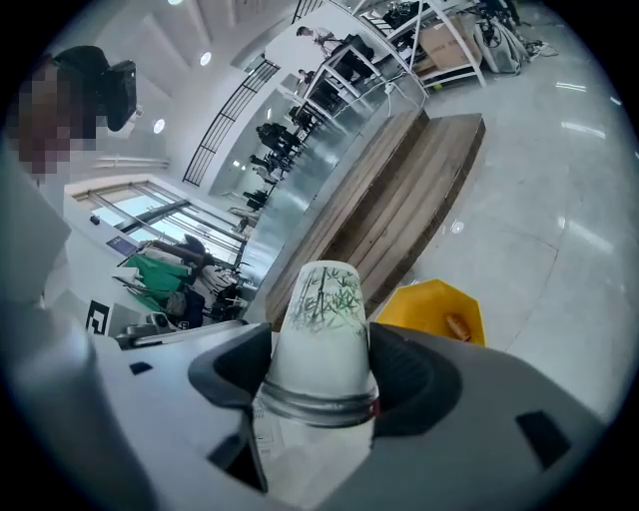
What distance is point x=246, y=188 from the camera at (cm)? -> 561.6
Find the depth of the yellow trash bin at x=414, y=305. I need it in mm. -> 346
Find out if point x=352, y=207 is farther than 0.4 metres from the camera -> yes
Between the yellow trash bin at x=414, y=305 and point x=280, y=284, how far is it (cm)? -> 95.9
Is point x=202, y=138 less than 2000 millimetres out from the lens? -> no
